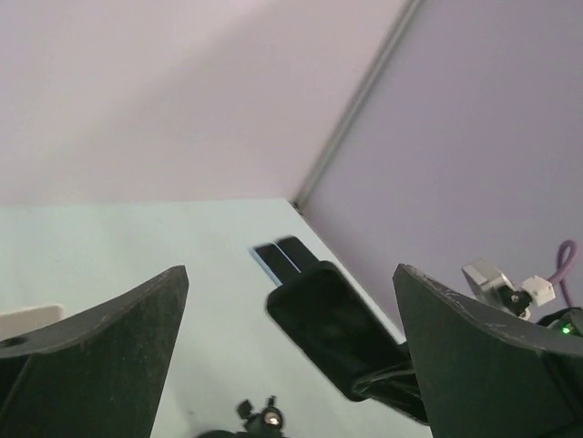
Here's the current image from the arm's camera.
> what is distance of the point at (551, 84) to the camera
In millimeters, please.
672 mm
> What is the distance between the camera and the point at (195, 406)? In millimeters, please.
501 mm
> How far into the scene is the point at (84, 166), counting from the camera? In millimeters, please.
641 mm
